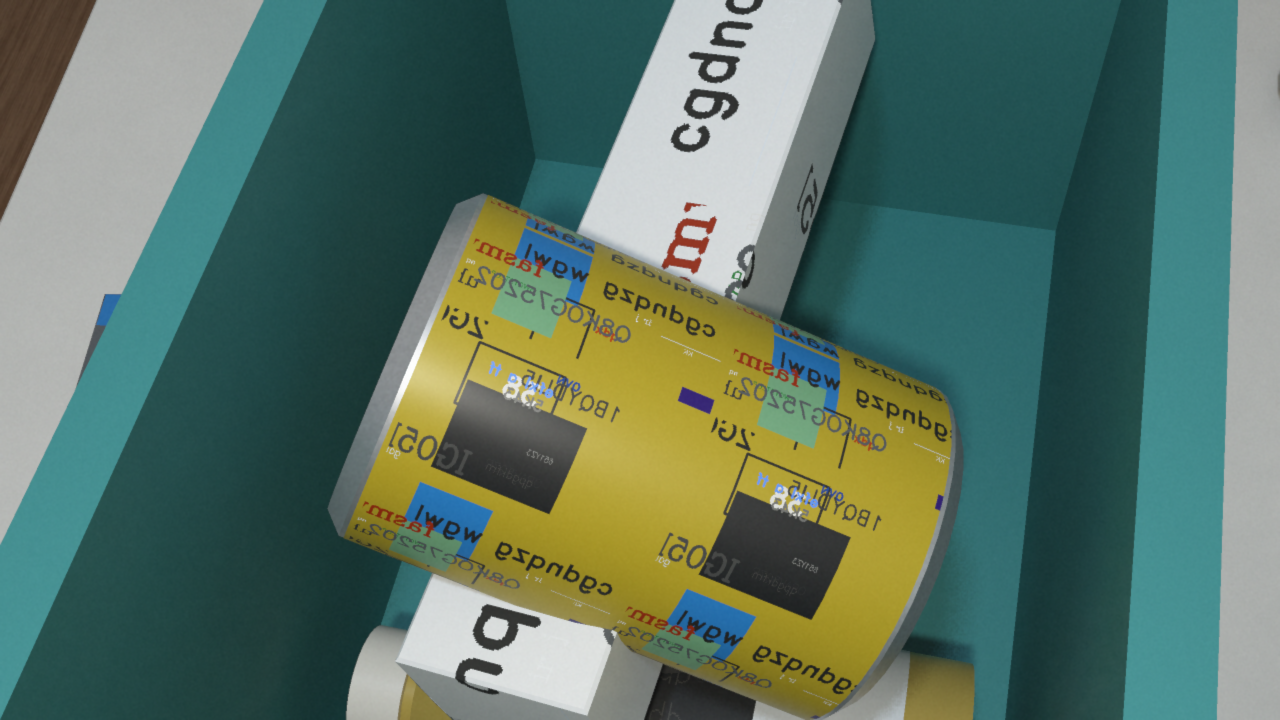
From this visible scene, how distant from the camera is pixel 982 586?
1.382 ft

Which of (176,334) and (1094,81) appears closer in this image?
(176,334)

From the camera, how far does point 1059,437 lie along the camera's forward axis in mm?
379

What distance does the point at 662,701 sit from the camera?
0.34 m

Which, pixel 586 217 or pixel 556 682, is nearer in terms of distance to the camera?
pixel 556 682

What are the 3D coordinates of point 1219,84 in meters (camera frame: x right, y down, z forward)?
(0.113, -0.054, 0.295)

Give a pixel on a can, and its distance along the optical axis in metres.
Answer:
(654, 464), 0.273 metres

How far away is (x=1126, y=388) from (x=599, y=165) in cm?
26.0

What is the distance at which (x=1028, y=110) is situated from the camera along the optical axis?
44.0cm

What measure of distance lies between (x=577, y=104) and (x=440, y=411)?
0.768 ft

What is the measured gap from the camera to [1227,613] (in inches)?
16.37

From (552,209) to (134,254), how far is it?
0.461 feet

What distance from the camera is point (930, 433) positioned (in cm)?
29.1

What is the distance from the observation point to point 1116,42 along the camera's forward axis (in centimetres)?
39.3

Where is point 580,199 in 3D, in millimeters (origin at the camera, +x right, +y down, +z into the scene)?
(-20, -53, 502)

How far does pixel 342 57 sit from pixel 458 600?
4.87 inches

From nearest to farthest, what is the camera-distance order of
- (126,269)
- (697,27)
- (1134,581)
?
(1134,581) < (697,27) < (126,269)

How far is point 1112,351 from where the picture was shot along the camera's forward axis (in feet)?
1.01
